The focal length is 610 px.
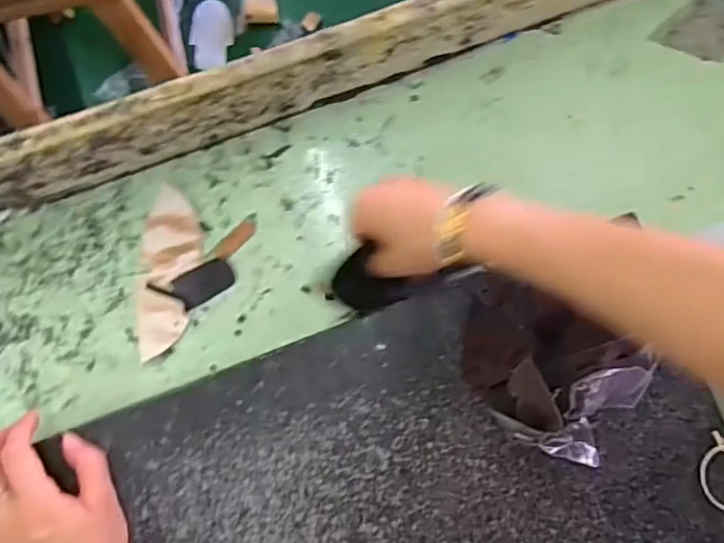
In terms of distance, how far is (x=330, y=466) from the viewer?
45.5 cm

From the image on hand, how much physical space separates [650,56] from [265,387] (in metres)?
0.417

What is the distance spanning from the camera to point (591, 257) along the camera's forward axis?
1.087 ft

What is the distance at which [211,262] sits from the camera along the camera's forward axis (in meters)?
0.503

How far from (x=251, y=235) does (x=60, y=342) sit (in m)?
0.175

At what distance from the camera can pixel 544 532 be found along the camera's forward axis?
1.461 ft

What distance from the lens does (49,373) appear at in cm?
50.0

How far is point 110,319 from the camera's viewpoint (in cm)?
50.3

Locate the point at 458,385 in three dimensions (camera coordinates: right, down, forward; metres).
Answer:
(0.073, 0.087, 0.457)

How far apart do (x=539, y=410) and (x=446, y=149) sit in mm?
226

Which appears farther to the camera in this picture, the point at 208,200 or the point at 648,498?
the point at 208,200

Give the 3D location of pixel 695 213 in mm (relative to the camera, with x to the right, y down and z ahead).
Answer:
(274, -47, 488)

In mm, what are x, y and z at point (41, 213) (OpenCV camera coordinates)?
(-265, -48, 514)

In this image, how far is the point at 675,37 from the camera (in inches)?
20.16

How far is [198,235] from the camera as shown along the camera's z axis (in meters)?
0.504

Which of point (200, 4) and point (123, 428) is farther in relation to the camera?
point (200, 4)

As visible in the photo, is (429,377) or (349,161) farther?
(349,161)

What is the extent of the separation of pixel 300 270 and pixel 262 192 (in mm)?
74

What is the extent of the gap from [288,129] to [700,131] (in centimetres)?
34.6

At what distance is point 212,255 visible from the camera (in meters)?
0.503

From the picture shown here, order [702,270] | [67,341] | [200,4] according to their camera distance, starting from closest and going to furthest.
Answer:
[702,270] < [67,341] < [200,4]

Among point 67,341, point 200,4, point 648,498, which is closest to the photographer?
point 648,498

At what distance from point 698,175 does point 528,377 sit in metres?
0.244
